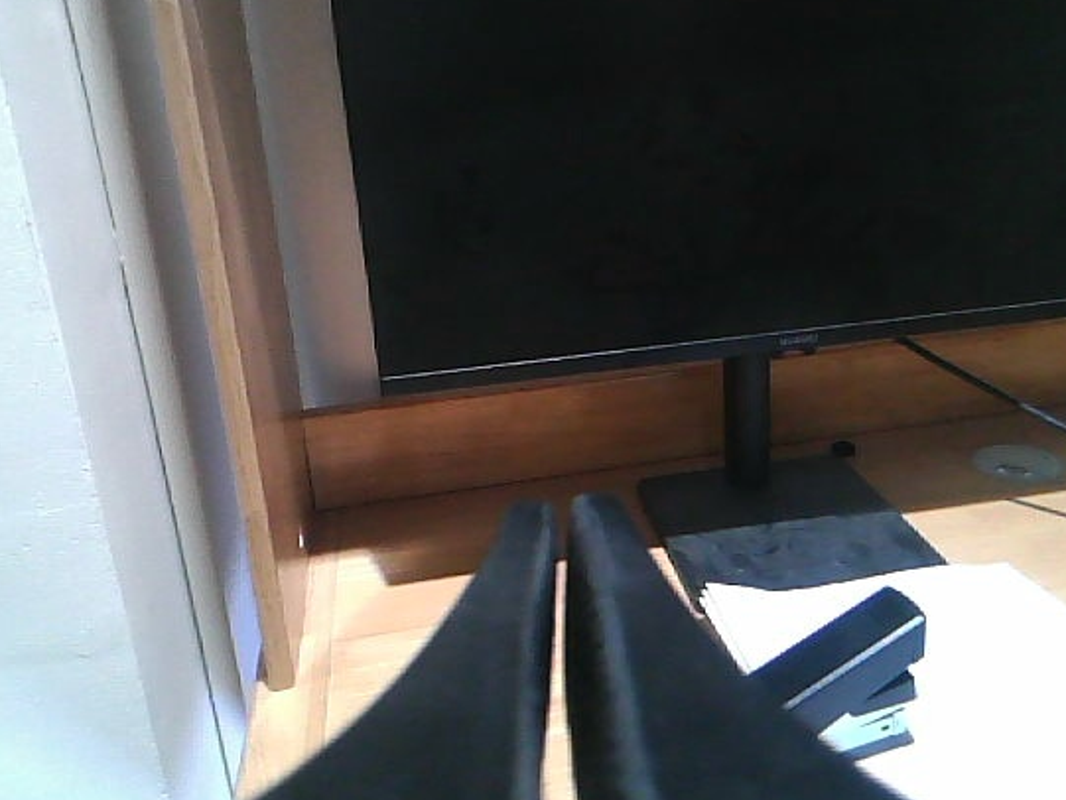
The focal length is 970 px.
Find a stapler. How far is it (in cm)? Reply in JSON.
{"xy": [848, 684], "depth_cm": 46.6}
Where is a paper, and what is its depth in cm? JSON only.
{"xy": [1045, 733], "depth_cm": 46.6}
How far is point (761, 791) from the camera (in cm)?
6.2
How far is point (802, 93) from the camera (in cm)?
59.5
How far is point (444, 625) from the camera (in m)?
0.085
